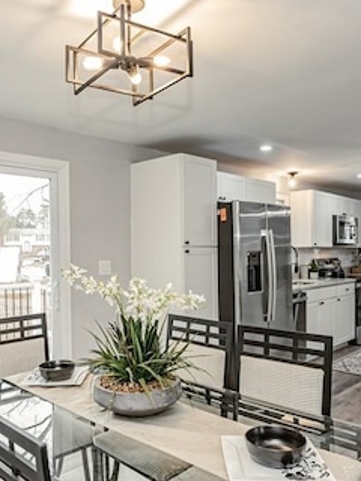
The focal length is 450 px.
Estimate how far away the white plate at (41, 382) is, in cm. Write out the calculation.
Edges: (23, 379), (88, 375)
True size ≈ 32.6 cm
Size in pixels = sqrt((88 - 23)^2 + (379 - 375)^2) = 65 px
Depth = focal length * true size / size in pixels = 450 * 32.6 / 65 = 225.7 cm
